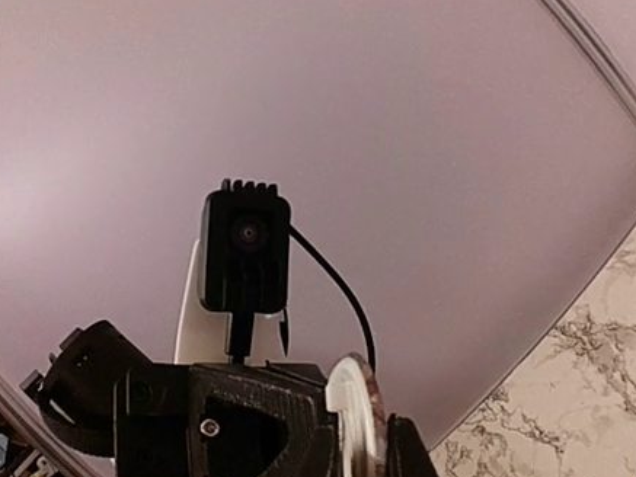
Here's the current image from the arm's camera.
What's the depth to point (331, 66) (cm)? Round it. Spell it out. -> sixty-six centimetres
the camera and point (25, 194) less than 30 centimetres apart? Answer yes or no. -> no
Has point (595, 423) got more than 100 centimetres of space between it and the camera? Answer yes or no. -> no
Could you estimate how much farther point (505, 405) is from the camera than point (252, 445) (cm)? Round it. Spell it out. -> forty-two centimetres
